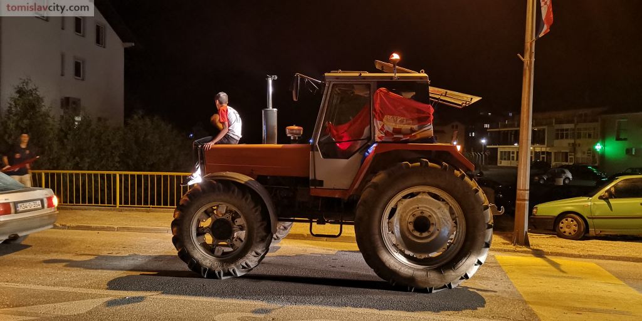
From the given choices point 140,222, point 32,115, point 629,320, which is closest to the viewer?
point 629,320

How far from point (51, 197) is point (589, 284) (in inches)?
334

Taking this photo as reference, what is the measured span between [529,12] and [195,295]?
7.88 metres

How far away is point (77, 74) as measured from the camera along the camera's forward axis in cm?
3047

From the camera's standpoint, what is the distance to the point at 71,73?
2959 centimetres

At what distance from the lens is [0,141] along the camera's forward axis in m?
17.6

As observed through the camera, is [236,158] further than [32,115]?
No

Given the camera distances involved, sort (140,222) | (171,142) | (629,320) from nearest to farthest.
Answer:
(629,320) → (140,222) → (171,142)

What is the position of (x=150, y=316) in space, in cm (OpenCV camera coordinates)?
(-173, 159, 517)

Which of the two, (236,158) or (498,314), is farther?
(236,158)

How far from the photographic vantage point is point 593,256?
915 centimetres

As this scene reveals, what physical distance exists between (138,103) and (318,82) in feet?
130

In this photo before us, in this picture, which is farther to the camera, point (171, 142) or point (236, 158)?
point (171, 142)

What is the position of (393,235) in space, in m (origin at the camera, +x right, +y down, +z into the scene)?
(0.92, 0.96, 6.50)

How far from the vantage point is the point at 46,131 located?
1769cm

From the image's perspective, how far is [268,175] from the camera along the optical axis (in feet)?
23.1

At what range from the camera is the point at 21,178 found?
11.7 meters

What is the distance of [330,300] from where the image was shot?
5.89 meters

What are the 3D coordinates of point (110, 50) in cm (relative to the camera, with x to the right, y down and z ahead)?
(-1362, -710, 3288)

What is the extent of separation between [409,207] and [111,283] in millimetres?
3885

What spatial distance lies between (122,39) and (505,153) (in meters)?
61.2

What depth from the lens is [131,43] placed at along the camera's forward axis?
34.2m

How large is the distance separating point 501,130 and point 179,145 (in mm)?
63250
